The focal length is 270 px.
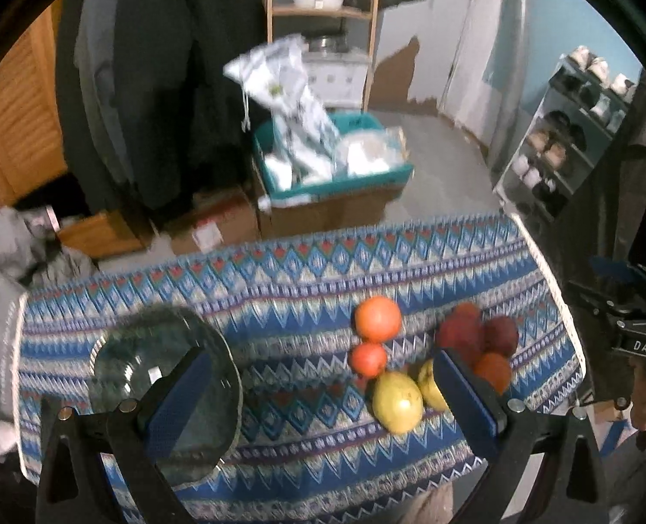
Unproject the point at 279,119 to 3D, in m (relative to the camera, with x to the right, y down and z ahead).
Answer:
(-0.088, -0.293, 0.481)

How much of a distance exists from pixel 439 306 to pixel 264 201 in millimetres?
392

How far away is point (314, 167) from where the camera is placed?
56.6 centimetres

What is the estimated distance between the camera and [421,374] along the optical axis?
282 millimetres

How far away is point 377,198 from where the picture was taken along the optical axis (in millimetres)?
632

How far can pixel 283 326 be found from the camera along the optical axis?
32.7 cm

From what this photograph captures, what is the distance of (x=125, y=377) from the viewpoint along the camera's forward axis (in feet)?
0.912

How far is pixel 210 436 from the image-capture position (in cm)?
24.5

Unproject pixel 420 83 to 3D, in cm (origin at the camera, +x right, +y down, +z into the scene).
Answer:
(65.0, -120.4, 139.2)

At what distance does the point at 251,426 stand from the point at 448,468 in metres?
0.252

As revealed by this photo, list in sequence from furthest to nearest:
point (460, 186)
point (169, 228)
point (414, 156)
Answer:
point (414, 156) > point (460, 186) > point (169, 228)

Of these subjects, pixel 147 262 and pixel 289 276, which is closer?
pixel 289 276

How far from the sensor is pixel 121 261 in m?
0.755

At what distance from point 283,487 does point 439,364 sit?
0.842 ft

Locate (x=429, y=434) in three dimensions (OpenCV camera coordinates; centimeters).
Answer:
(13.8, 22.1, 26.7)

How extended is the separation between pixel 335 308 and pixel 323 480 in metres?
0.229

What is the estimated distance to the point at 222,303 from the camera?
349mm

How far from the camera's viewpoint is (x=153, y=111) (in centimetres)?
35.4

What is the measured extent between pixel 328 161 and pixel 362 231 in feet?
0.819

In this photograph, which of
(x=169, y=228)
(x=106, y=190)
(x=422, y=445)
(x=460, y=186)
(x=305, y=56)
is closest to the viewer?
(x=422, y=445)

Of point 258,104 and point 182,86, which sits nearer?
point 182,86

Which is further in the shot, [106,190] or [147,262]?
[147,262]

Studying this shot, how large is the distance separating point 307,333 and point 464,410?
10.72 inches
